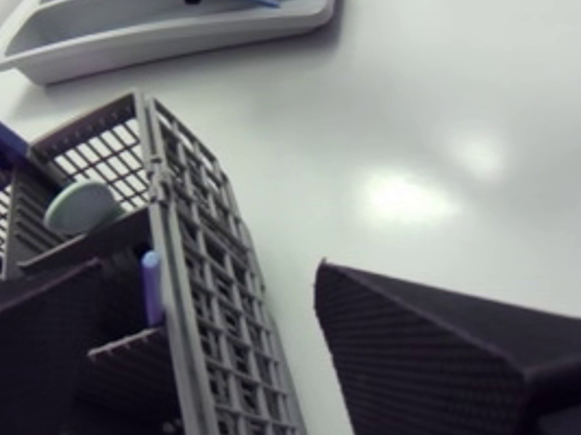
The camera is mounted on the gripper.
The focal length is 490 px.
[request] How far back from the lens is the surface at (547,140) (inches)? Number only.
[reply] 9.7
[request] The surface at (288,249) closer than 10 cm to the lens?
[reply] no
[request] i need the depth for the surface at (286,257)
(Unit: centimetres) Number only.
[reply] 27.4
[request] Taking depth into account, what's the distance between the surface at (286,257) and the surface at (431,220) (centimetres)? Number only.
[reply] 8.2
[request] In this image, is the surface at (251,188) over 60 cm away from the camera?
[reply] no
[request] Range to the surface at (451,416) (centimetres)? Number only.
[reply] 6.0
